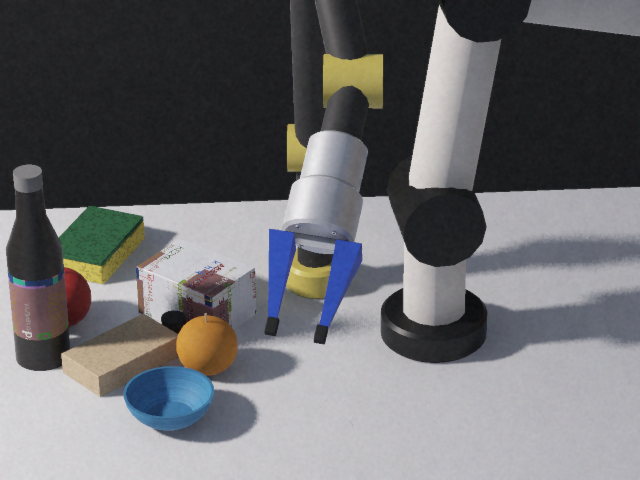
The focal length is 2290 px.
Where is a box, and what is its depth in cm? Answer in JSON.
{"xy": [120, 354], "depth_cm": 246.5}
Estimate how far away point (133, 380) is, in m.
2.411
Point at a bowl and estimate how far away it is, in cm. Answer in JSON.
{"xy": [169, 397], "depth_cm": 243.0}
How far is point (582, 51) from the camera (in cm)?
303.3
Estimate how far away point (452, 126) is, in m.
2.370
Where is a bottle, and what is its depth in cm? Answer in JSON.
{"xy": [36, 278], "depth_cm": 242.6}
